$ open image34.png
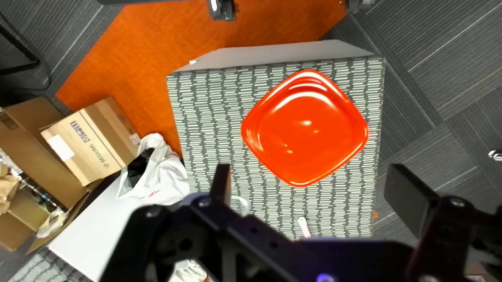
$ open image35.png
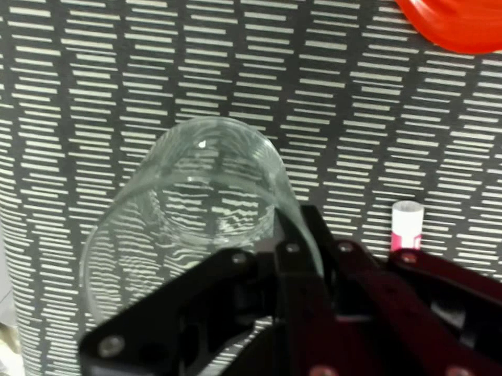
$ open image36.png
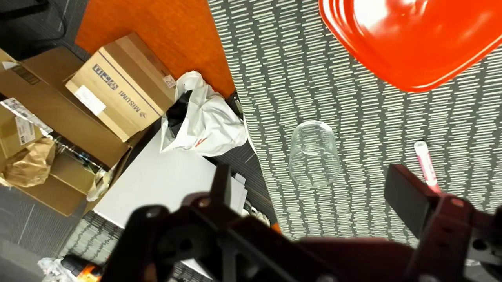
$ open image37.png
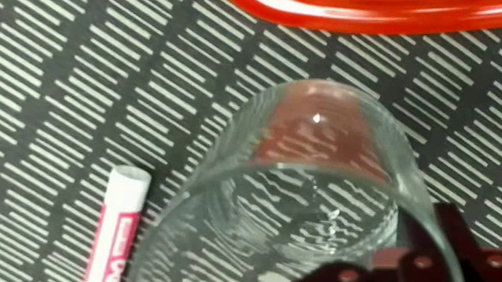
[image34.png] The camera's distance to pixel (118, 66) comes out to 1.212 metres.
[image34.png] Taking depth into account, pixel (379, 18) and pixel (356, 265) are 1.200 metres apart.
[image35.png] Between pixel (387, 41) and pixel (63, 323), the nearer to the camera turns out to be pixel (387, 41).
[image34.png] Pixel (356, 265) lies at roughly 0.085 metres from the camera.
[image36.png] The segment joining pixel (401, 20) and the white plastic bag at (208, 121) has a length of 0.719 metres.
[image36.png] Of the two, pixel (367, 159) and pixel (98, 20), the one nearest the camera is pixel (367, 159).
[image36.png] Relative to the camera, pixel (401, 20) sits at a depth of 0.400 metres.
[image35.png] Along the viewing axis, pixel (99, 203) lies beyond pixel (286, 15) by 0.048 metres.
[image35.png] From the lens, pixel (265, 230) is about 0.214 metres away.
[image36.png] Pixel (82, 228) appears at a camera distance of 0.816 metres.
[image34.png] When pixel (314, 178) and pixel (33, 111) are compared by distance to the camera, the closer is pixel (314, 178).
